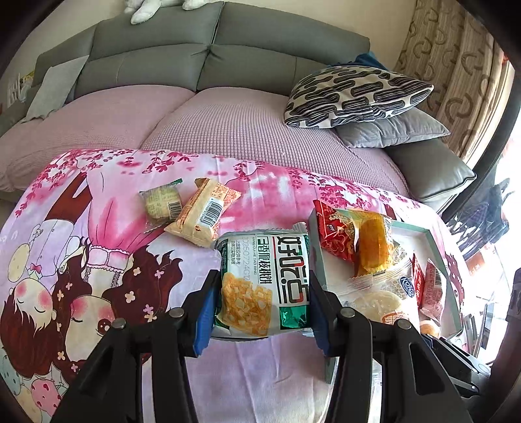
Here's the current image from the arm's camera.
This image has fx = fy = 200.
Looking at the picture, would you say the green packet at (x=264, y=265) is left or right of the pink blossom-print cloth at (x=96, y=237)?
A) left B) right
B
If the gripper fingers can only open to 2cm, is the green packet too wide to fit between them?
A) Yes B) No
A
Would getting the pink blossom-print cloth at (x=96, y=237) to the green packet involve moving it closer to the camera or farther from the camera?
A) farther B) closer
B
